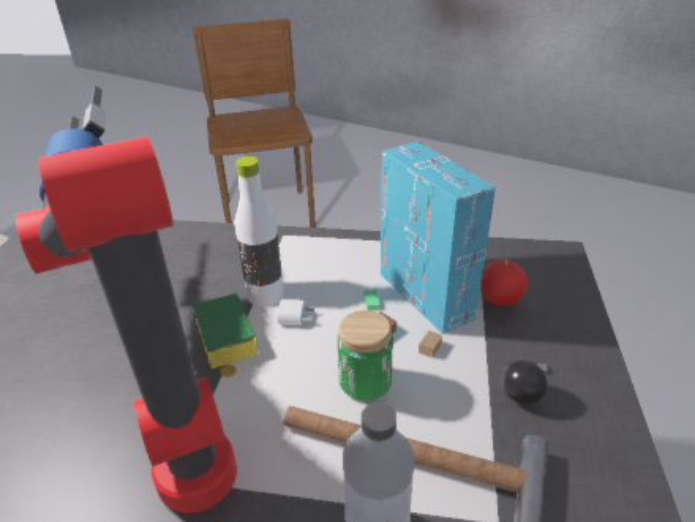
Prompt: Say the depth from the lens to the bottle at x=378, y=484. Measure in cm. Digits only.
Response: 47.0

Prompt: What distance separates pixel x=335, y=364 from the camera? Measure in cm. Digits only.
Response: 75.7

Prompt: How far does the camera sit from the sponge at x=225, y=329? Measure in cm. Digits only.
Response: 76.3

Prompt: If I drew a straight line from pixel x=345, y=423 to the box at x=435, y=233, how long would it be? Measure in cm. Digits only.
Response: 27.0

